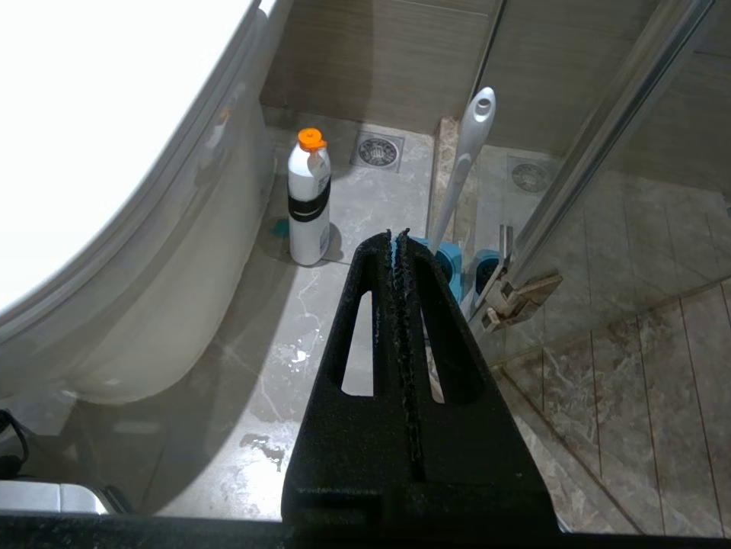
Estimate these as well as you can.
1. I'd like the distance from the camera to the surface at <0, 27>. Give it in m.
Estimated at 0.406 metres.
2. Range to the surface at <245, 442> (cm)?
Roughly 64.9 centimetres.
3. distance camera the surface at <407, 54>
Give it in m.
The camera is 0.849 metres from the surface at <407, 54>.
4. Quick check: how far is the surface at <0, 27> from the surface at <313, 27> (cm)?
Around 50.2 centimetres.
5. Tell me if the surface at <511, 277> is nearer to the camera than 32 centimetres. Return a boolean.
False
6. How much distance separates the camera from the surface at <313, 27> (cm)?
Depth: 80.8 centimetres.
